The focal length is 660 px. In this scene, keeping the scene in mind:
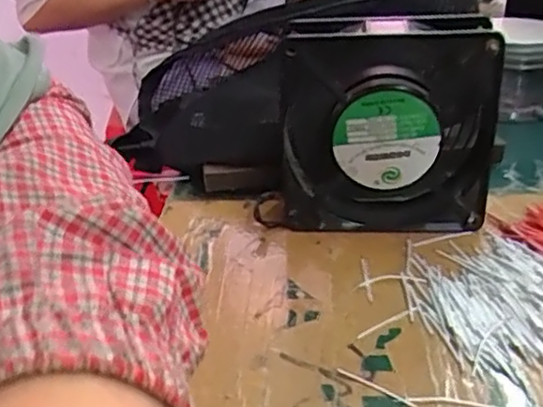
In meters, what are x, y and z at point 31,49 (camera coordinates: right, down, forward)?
(-0.114, -0.073, 0.313)

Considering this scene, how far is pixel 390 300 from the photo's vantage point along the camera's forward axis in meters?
0.34

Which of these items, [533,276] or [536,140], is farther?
[536,140]

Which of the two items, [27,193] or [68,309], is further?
[27,193]

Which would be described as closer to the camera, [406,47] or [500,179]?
[406,47]

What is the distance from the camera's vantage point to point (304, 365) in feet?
1.00

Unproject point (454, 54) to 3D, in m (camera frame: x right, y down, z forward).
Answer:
(0.099, -0.080, 0.354)

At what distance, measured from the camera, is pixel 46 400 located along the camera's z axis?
153 millimetres

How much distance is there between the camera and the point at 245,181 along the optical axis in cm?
45.0

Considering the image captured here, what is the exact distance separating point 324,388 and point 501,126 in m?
0.33

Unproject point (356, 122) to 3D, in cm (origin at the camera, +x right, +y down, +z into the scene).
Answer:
(4.8, -4.5, 36.7)

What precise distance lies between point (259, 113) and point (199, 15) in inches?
32.09

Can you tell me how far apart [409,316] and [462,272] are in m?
0.05

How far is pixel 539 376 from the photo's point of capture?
0.941 ft

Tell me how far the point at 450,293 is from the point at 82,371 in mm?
223

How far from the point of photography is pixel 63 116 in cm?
30.8

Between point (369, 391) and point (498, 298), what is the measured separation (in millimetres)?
89

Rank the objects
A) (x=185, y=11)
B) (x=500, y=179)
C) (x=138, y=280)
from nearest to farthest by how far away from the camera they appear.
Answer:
1. (x=138, y=280)
2. (x=500, y=179)
3. (x=185, y=11)

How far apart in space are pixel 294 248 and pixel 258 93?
0.13m

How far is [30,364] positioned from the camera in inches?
6.20

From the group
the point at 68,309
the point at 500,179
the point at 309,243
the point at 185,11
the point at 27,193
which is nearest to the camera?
the point at 68,309

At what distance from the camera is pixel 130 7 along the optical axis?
1.18 metres

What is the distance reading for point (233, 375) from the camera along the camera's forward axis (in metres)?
0.30
